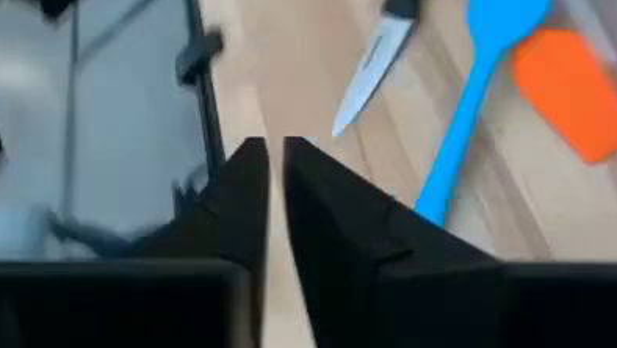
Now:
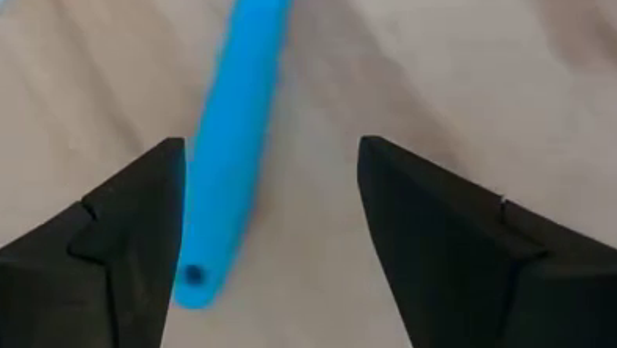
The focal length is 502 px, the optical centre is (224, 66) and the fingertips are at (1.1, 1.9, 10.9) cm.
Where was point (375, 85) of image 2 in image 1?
[511, 210]
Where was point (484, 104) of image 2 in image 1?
[573, 232]
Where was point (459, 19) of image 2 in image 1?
[564, 184]
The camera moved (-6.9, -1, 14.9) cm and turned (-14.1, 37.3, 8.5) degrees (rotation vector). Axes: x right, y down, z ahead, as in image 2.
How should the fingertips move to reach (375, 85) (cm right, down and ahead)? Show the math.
In image 1: (511, 210)
Lens distortion: small
Corrected for the turn = (511, 210) rotated by (14.1, -37.3, -8.5) degrees = (161, 55)
Parallax in x = 161 - 375 = -214 px
Pixels from centre = 161 - 224 = -63 px
Depth = (focal length * move right - pixels from centre * move ahead) / parallax = (502 * (-6.9) - (-63) * 14.9) / (-214) = (-3463.8 - (-938.7)) / (-214) = -2525.1 / (-214) = 11.8 cm
Right of the camera = (x - centre x) * depth / focal length = (375 - 224) * 11.8 / 502 = 3.5 cm
Down from the camera = (y - centre y) * depth / focal length = (85 - 66) * 11.8 / 502 = 0.4 cm
From the fingertips = (right, down, depth) - fingertips = (3.5, 0.4, 11.8) - (1.1, 1.9, 10.9) = (2.4, -1.5, 0.9) cm
Between the fingers? maybe
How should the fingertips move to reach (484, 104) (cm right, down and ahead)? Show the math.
In image 1: (573, 232)
Lens distortion: small
Corrected for the turn = (573, 232) rotated by (14.1, -37.3, -8.5) degrees = (205, 62)
Parallax in x = 205 - 484 = -279 px
Pixels from centre = 205 - 224 = -19 px
Depth = (focal length * move right - pixels from centre * move ahead) / parallax = (502 * (-6.9) - (-19) * 14.9) / (-279) = (-3463.8 - (-283.1)) / (-279) = -3180.7 / (-279) = 11.4 cm
Right of the camera = (x - centre x) * depth / focal length = (484 - 224) * 11.4 / 502 = 5.9 cm
Down from the camera = (y - centre y) * depth / focal length = (104 - 66) * 11.4 / 502 = 0.9 cm
From the fingertips = (right, down, depth) - fingertips = (5.9, 0.9, 11.4) - (1.1, 1.9, 10.9) = (4.8, -1.0, 0.5) cm
Between the fingers? maybe
